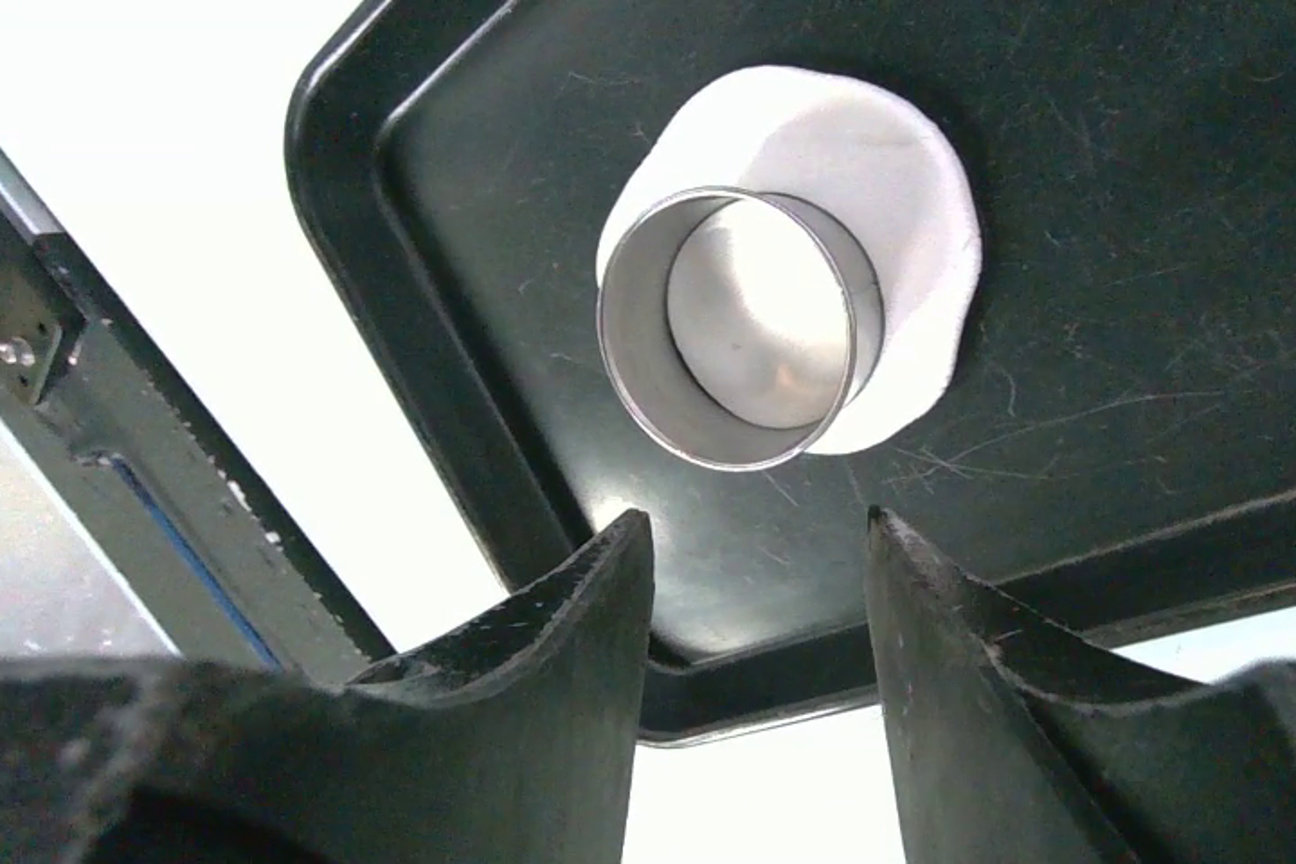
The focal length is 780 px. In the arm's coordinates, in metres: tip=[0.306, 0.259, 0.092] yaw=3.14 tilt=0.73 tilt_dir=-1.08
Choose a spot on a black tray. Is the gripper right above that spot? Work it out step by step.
Black tray: at (1214, 445)
Going straight down, the gripper lands at: (865, 433)
Error right in the image ≈ 0.086 m
Error up in the image ≈ 0.005 m
Image right, in the arm's axes = (cos(yaw), sin(yaw)) = (cos(3.14), sin(3.14)) = (-1.000, 0.002)
Image up, in the arm's axes = (-sin(yaw), cos(yaw)) = (-0.002, -1.000)
Move = error right × image right + error up × image up = 0.086 × (-1.000, 0.002) + 0.005 × (-0.002, -1.000) = (-0.086, -0.005) m
Target = tip + move = (0.306, 0.259) + (-0.086, -0.005) = (0.220, 0.254) m
Distance to move = √((-0.086)² + (-0.005)²) = 0.086 m
Lined up (within 0.02 m)? 0.086 ≥ 0.02, so no
